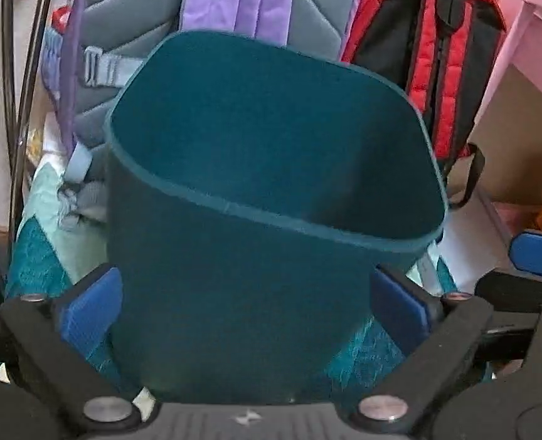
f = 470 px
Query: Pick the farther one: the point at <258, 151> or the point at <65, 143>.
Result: The point at <65, 143>.
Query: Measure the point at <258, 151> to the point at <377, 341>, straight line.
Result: Best guess: 284 mm.
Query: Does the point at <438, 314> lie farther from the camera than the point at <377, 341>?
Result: No
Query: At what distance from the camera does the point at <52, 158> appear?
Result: It's about 629 mm away.
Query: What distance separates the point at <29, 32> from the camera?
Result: The point at <29, 32> sits about 574 mm away.
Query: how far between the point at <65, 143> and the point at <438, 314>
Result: Somewhere around 559 mm.
